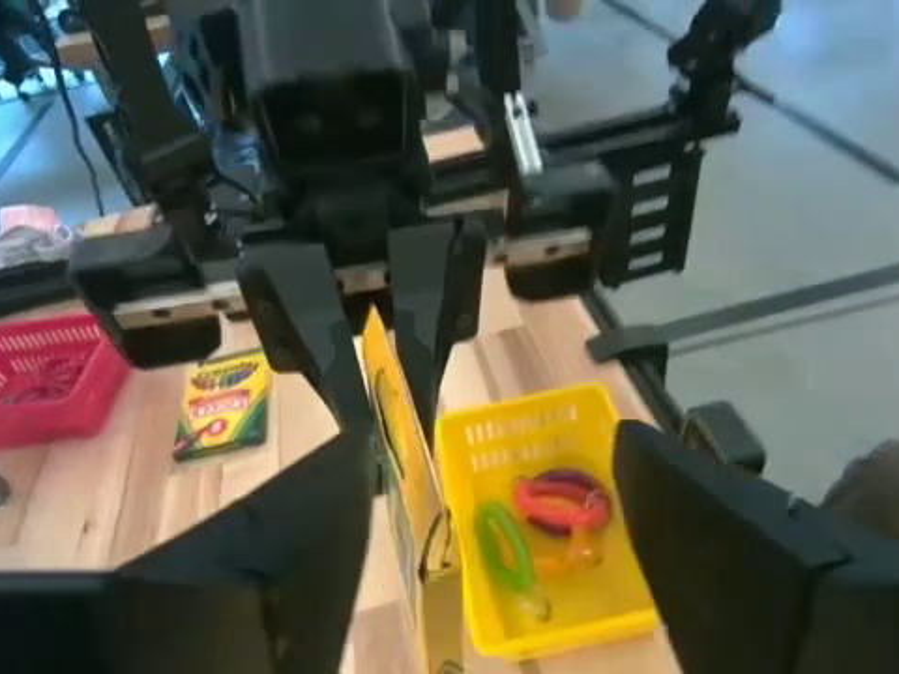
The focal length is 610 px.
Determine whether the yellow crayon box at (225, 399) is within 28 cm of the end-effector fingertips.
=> nope
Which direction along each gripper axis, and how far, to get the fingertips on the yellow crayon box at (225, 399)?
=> left 19.8 cm, down 16.2 cm, forward 36.3 cm
